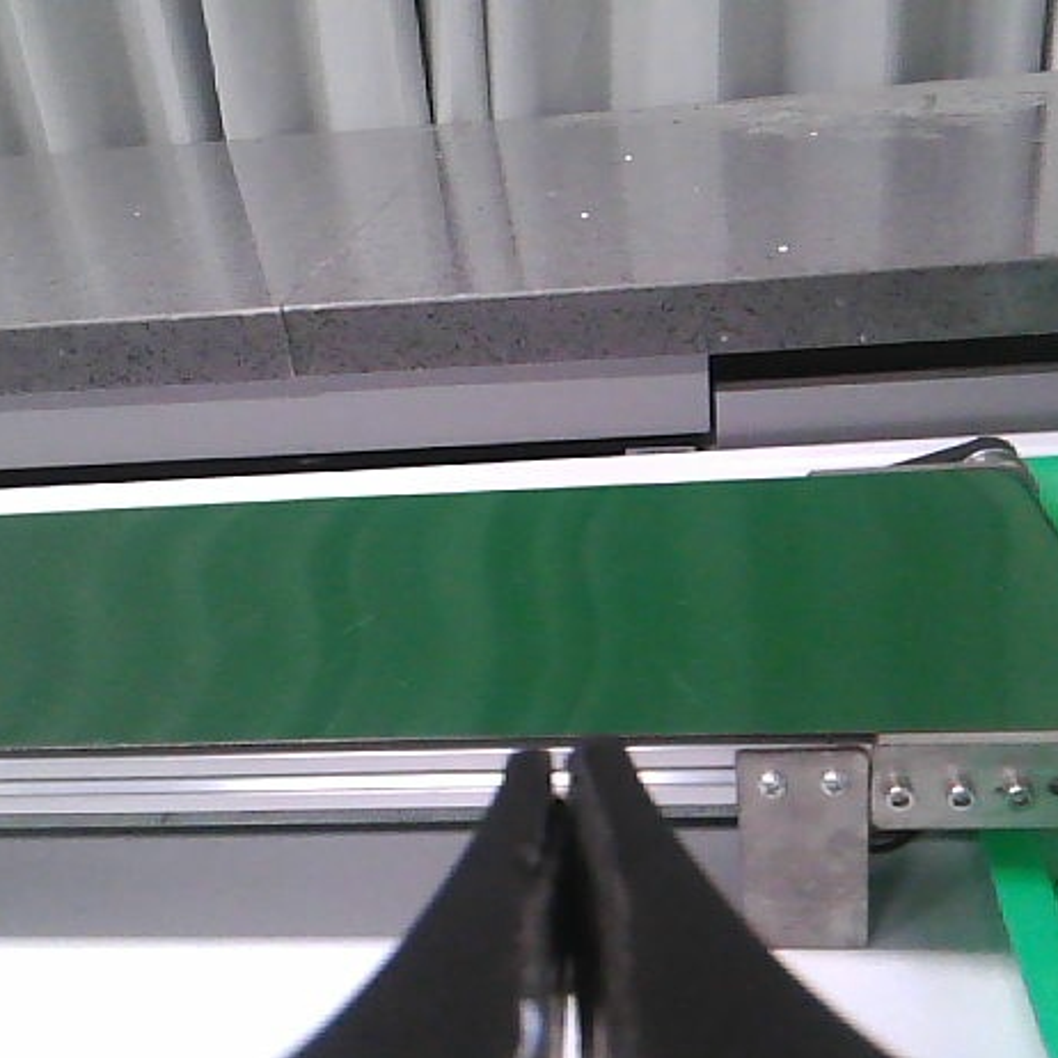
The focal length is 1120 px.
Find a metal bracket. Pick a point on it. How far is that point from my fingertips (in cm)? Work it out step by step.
Where the fingertips would meet: at (584, 832), depth ≈ 11.7 cm
Metal bracket: at (804, 837), depth ≈ 30.0 cm
Forward = object depth − fingertip depth = 30.0 − 11.7 = 18.3 cm
Right of the fingertips ≈ 6.3 cm
Down from the fingertips ≈ 5.1 cm
Straight-line distance = √(forward² + right² + down²) = √(18.3² + 6.3² + 5.1²) = 20.0 cm
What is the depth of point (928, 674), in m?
0.31
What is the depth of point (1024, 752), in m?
0.28
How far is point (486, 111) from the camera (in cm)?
114.0
